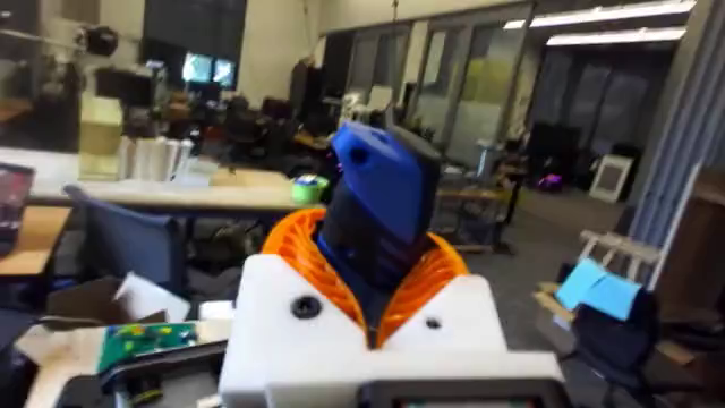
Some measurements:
camera range to the spot at pixel <48, 70> = 4.4 meters
camera range to the spot at pixel <707, 227> = 3.1 meters
camera range to the spot at pixel <487, 198> = 4.9 meters
camera range to the spot at pixel <134, 186> = 2.2 meters
camera range to the spot at pixel <97, 241> = 1.5 meters
camera range to the spot at pixel <587, 134> = 6.5 meters
